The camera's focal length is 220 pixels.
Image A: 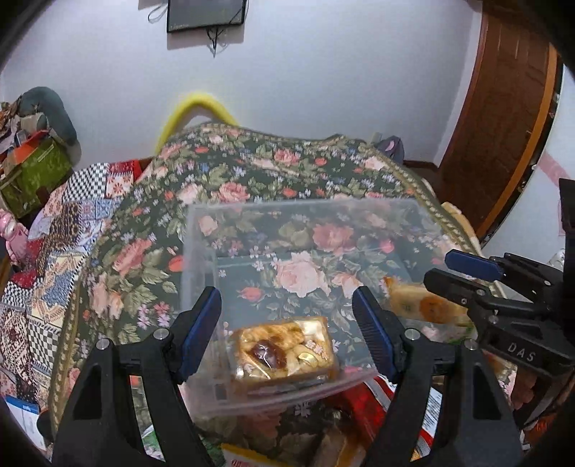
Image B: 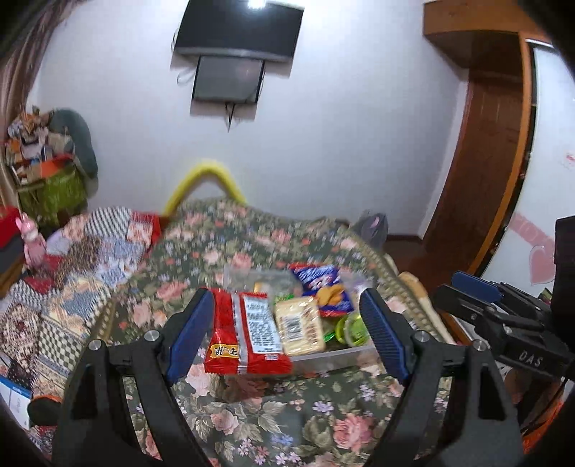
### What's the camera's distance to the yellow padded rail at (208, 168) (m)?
1.312 metres

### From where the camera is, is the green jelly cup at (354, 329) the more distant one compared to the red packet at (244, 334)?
yep

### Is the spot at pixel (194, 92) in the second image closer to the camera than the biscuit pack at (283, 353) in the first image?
nope

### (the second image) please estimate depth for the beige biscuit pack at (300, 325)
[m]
0.256 metres

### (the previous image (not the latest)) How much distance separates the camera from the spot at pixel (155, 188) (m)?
0.338 metres

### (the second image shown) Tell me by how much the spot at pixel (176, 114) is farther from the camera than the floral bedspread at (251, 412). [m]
0.887 metres

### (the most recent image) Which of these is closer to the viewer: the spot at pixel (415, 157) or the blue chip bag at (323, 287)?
the blue chip bag at (323, 287)

